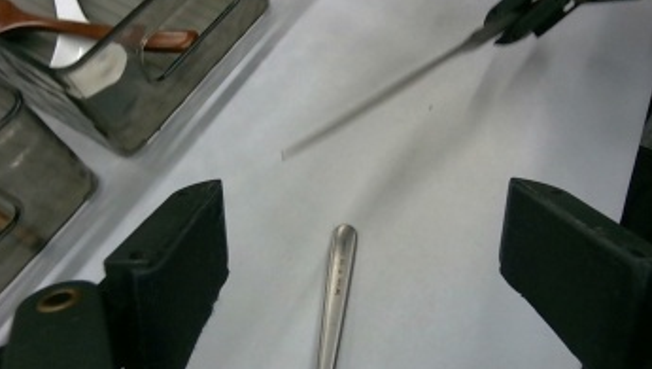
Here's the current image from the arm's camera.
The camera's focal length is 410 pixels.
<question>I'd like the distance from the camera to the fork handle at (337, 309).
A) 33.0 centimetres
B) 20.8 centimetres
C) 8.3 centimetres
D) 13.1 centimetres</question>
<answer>B</answer>
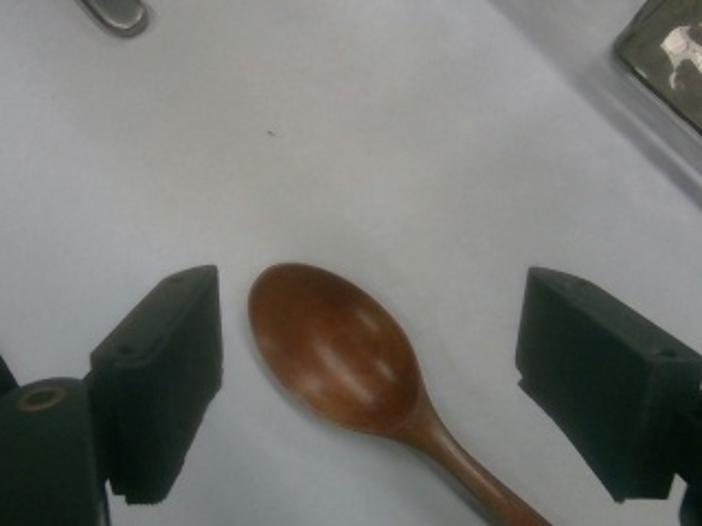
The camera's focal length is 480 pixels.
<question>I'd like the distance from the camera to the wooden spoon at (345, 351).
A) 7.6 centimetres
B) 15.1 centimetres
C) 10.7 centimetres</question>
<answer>B</answer>
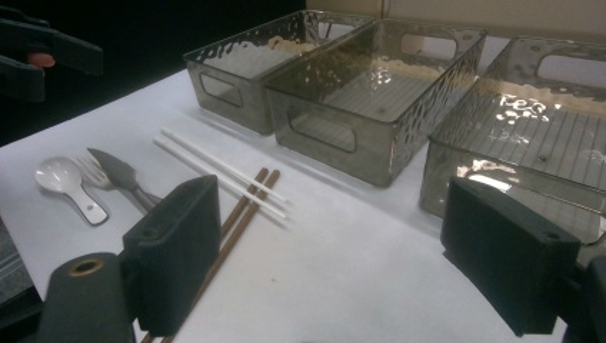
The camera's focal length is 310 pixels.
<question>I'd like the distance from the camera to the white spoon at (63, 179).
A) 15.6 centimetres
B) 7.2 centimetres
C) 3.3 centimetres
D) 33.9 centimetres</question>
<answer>D</answer>
